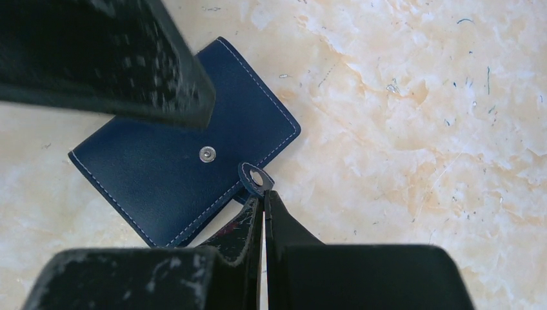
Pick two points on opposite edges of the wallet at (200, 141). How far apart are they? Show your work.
Real size ≈ 10.5 cm
Opposite edges: (115, 208), (269, 89)
Apparent size = √((269 - 115)² + (208 - 89)²) = 195 px
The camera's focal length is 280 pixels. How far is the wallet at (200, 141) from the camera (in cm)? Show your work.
Depth = focal length × real size / apparent size = 280 × 10.5 / 195 = 15.1 cm
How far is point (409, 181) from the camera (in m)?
0.21
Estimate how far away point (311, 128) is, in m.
0.19
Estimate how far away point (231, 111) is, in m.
0.16
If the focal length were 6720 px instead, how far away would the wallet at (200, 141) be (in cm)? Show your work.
Depth = focal length × real size / apparent size = 6720 × 10.5 / 195 = 361.8 cm
